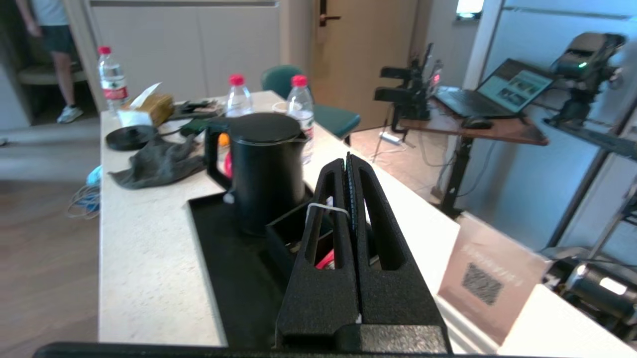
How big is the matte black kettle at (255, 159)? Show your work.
Physical size ≈ 21.4 cm
Edge pixels: (255, 113), (255, 234)
Size in pixels = 234 - 113 = 121 px
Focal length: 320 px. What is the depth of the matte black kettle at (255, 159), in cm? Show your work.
Distance from the camera = focal length × physical size / size in pixels = 320 × 21.4 / 121 = 56.6 cm
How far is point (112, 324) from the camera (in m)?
0.423
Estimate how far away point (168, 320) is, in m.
0.427
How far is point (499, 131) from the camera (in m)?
1.094
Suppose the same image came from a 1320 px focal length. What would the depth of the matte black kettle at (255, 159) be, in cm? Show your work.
Distance from the camera = focal length × physical size / size in pixels = 1320 × 21.4 / 121 = 233.5 cm
